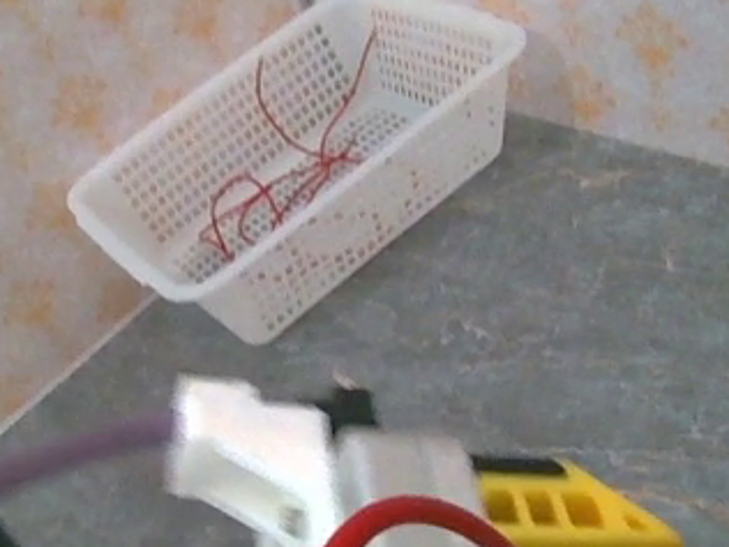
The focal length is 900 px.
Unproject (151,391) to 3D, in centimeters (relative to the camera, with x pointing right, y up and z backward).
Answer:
(-17.4, -9.6, -71.9)

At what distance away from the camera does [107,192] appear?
797 mm

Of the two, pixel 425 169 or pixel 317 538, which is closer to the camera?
pixel 317 538

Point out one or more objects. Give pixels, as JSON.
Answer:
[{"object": "white basket", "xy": [425, 100]}]

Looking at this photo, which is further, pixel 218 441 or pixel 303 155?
pixel 303 155

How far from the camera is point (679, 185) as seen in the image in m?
0.69

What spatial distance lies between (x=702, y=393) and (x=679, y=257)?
0.12 m

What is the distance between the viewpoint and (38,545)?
0.64m

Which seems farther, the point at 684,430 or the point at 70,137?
the point at 70,137

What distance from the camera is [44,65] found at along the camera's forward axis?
759mm

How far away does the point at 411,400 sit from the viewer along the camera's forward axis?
0.62 meters

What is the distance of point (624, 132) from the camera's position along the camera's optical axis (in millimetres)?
745

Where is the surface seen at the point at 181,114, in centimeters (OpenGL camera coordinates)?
(-16.8, 14.4, -82.4)

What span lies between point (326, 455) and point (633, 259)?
20.38 inches

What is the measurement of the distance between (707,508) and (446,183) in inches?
13.60

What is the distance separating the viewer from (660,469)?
0.52m

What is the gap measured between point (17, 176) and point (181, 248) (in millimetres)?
159

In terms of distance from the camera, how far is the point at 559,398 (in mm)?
585
